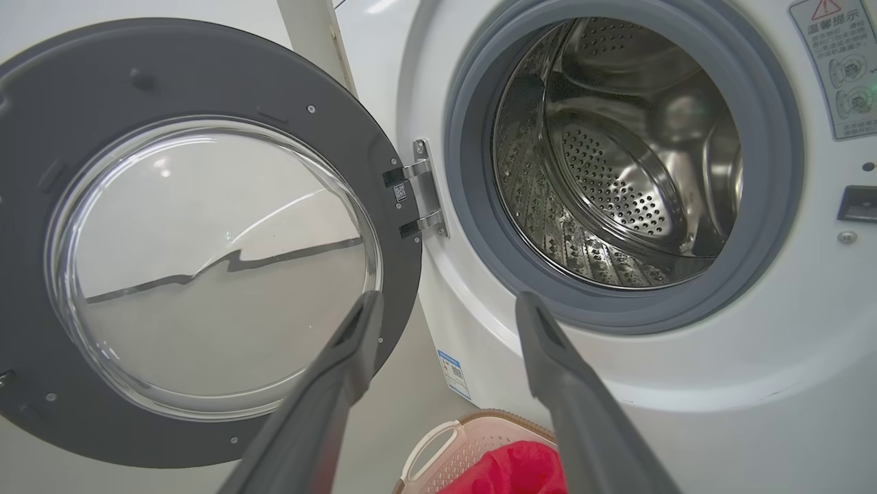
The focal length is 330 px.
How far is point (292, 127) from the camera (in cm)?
34.3
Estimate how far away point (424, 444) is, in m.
0.423
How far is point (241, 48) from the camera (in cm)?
30.6
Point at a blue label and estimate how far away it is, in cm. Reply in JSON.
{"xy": [453, 373], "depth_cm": 61.6}
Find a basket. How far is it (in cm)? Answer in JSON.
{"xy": [445, 453], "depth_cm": 43.9}
